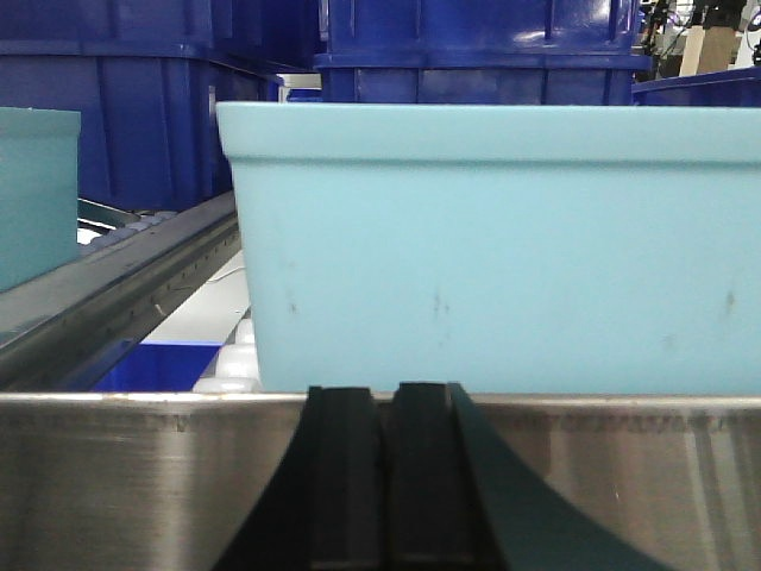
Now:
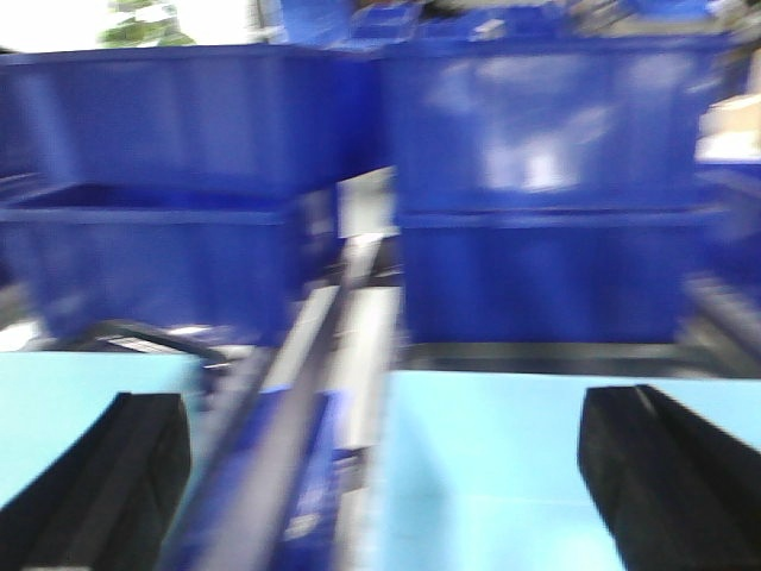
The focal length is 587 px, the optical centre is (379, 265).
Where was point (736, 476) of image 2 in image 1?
on the gripper
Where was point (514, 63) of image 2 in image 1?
out of view
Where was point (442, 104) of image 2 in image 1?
out of view
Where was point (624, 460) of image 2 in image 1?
on the gripper
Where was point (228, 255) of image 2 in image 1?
[138, 95]
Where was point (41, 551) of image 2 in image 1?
on the gripper
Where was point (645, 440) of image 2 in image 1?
on the gripper
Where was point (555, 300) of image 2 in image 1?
hidden
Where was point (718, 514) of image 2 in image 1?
on the gripper
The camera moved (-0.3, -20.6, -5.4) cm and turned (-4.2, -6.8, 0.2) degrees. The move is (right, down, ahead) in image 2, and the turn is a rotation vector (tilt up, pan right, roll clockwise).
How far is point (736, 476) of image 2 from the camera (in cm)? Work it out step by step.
In image 1: it moves with the camera, so can't triangulate
Depth ≈ 8.3 cm
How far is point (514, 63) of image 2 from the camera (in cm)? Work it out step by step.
In image 1: out of view, so can't triangulate
Depth ≈ 56.6 cm
